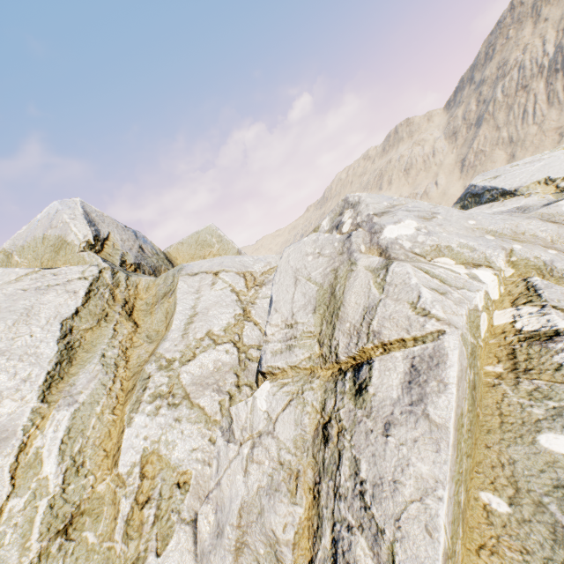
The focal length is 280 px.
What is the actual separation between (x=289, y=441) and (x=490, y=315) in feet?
12.0

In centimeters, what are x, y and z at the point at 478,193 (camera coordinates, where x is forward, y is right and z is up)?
(1556, 1087, 489)

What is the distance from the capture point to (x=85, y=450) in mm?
5617

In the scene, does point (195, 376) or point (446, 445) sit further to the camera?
point (195, 376)

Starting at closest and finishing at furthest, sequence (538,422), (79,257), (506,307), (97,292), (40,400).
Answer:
(538,422) → (506,307) → (40,400) → (97,292) → (79,257)

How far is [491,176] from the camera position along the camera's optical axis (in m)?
15.4

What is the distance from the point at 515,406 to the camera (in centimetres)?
335

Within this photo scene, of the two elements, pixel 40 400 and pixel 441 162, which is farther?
pixel 441 162

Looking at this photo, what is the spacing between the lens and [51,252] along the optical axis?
362 inches

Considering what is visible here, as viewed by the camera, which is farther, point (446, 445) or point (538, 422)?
point (538, 422)

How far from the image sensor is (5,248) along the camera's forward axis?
32.5 feet

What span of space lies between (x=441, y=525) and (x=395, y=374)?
1490 millimetres

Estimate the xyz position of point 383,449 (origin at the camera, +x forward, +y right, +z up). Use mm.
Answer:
(3383, 1221, -2014)

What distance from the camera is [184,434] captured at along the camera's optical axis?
235 inches

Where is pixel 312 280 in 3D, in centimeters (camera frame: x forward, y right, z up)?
(597, 64, 3)

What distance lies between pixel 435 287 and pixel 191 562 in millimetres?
5938

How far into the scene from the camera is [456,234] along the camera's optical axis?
5.03 m

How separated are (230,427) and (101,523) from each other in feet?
9.16

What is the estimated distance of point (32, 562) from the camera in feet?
15.0

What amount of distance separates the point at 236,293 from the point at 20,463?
219 inches

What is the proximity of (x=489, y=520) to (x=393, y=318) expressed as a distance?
234 centimetres

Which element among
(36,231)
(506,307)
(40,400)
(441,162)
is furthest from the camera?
(441,162)

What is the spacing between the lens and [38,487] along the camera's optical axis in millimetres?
4934
